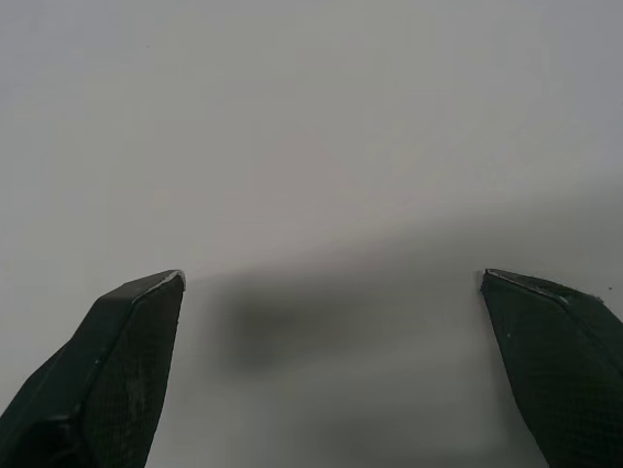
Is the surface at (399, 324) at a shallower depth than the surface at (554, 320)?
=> nope
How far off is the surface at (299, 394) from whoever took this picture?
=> The surface at (299, 394) has a depth from the camera of 9.3 cm.
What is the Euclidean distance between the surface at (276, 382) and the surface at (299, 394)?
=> The estimated distance from the surface at (299, 394) to the surface at (276, 382) is 0.6 cm.
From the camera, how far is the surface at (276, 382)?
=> Judging by eye, the surface at (276, 382) is 9.5 cm from the camera.
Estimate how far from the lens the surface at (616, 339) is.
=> The depth of the surface at (616, 339) is 6.4 cm.
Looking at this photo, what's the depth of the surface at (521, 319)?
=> Relative to the camera, the surface at (521, 319) sits at a depth of 8.3 cm.
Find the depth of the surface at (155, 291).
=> Measured from the camera, the surface at (155, 291) is 8.0 cm away.
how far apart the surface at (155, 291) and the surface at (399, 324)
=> Straight-line distance, the surface at (155, 291) to the surface at (399, 324): 5.3 cm.
